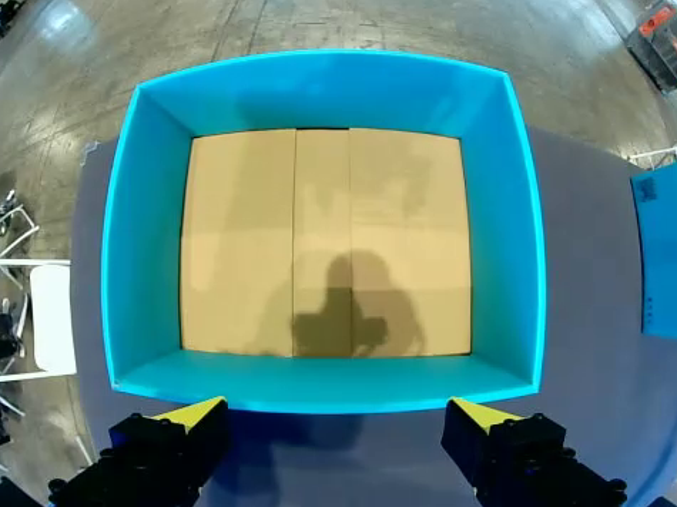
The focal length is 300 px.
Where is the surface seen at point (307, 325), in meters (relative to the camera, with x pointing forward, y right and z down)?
(0.332, -0.036, 0.081)

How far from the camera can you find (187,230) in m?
0.344

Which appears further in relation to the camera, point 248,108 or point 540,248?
point 248,108

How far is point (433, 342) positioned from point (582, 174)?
0.378m

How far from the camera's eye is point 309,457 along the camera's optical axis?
0.314 meters

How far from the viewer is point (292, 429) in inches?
12.56

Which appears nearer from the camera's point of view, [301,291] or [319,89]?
[319,89]

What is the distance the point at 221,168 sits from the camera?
0.353 m

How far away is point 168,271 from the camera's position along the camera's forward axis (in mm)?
314

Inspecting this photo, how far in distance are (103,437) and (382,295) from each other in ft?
1.653

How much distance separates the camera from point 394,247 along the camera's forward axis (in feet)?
1.122

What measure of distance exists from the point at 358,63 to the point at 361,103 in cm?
6.6

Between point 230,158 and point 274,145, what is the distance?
5.8 centimetres

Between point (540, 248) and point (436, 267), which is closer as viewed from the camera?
point (540, 248)

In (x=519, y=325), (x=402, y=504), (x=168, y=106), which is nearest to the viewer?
(x=519, y=325)

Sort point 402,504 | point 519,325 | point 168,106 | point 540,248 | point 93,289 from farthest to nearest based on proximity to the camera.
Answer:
point 93,289 > point 402,504 > point 168,106 > point 519,325 > point 540,248

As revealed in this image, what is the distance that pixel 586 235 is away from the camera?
0.351 meters

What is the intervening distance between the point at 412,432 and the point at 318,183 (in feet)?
1.074

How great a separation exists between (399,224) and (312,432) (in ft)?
0.892

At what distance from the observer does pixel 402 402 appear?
19.2 centimetres

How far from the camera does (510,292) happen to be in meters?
0.247

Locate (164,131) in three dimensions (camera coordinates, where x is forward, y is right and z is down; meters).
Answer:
(0.288, -0.199, -0.147)

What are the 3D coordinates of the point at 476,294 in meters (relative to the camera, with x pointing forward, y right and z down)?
(0.322, 0.161, 0.044)
